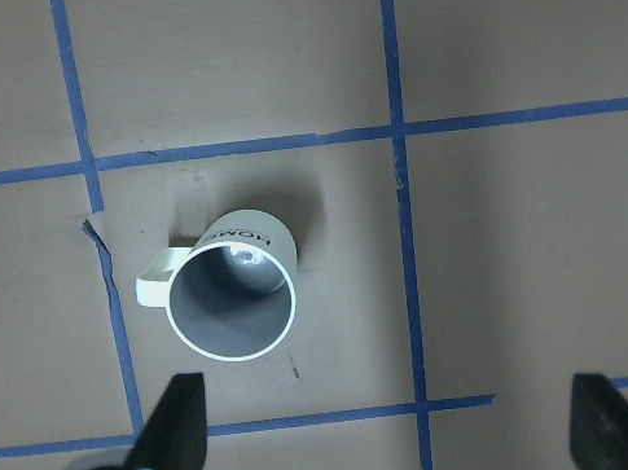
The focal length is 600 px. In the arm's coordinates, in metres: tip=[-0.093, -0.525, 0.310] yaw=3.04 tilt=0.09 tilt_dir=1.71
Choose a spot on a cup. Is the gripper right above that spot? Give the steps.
Cup: at (225, 294)
Spot straight below the gripper: (345, 170)
Offset right in the image ≈ -0.095 m
Offset up in the image ≈ -0.096 m
Image right, in the arm's axes = (cos(yaw), sin(yaw)) = (cos(3.04), sin(3.04)) = (-0.995, 0.101)
Image up, in the arm's axes = (-sin(yaw), cos(yaw)) = (-0.101, -0.995)
Move = offset right · image right + offset up · image up = -0.095 · (-0.995, 0.101) + (-0.096) · (-0.101, -0.995) = (0.104, 0.086) m
Target = tip + move = (-0.093, -0.525) + (0.104, 0.086) = (0.011, -0.439) m
Distance to move = √(0.104² + 0.086²) = 0.135 m
Lined up (within 0.02 m)? 0.135 ≥ 0.02, so no
